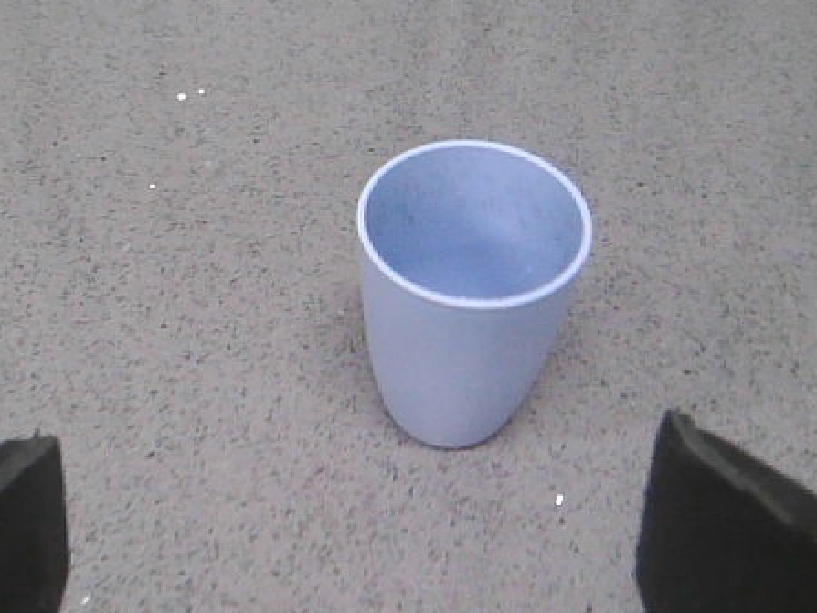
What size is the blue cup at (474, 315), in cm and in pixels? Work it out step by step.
True span ≈ 11.7 cm
Edges: (474, 141), (474, 443)
Span in pixels = 443 − 141 = 302 px
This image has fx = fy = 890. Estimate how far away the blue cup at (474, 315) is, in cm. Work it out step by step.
Depth = focal length × true span / span in pixels = 890 × 11.7 / 302 = 34.5 cm
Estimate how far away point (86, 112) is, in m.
0.503
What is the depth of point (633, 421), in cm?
37.0
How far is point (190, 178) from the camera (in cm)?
46.8
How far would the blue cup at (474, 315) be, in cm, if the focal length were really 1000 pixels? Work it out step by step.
Depth = focal length × true span / span in pixels = 1000 × 11.7 / 302 = 38.7 cm
